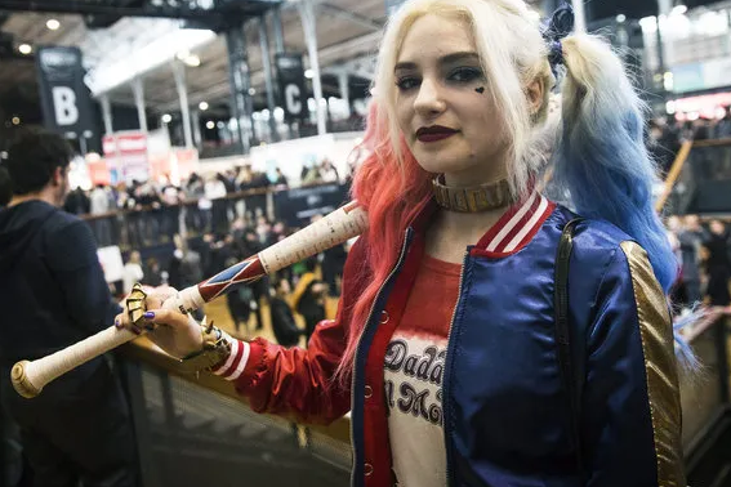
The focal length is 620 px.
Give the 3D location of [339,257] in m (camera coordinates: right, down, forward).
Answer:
(-0.35, 0.18, 8.36)

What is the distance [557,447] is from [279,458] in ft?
2.99

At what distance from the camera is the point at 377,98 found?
1.20 meters

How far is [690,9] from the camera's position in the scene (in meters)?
14.9

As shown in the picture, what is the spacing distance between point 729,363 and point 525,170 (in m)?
4.12

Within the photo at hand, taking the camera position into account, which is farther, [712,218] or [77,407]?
[712,218]

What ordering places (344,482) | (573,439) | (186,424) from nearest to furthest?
(573,439) < (344,482) < (186,424)

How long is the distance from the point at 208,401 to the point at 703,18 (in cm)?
1858

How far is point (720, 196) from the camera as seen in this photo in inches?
414

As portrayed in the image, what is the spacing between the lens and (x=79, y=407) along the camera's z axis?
2032mm

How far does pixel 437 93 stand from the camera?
993 mm

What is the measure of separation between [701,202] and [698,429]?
778cm

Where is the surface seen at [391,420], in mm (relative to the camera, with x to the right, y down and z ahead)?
(46, 314, 1098)

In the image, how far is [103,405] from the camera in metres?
2.10

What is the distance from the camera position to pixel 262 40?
527 inches

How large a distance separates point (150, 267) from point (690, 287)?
6141 mm

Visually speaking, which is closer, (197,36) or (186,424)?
(186,424)

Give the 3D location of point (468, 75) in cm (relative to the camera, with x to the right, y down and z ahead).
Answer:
(17, -27, 99)

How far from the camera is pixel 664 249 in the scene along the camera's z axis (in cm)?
108

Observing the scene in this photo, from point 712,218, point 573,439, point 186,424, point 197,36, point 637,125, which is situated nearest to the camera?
point 573,439

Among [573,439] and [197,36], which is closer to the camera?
[573,439]

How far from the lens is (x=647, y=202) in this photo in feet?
3.51

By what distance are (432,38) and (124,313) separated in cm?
72
